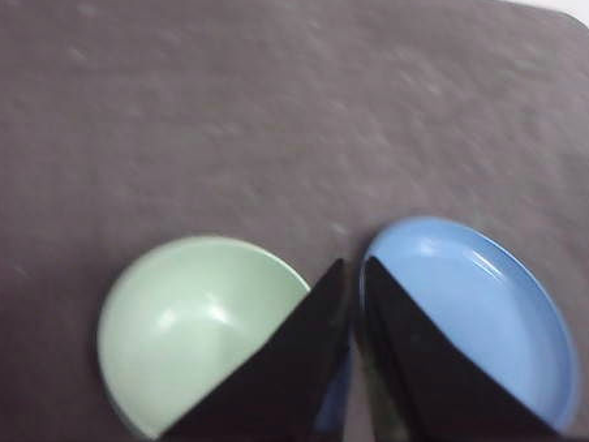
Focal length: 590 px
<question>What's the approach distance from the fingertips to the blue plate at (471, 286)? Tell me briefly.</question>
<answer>About 13.8 inches along the axis.</answer>
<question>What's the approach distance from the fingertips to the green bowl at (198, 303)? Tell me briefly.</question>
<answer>About 8.9 inches along the axis.</answer>
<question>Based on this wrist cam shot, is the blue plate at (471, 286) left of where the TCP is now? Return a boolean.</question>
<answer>false</answer>
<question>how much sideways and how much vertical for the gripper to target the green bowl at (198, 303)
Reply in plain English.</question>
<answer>4.2 inches left and 6.8 inches down in the gripper's own frame.</answer>
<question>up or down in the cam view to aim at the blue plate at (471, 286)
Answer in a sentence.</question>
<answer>It's down.</answer>
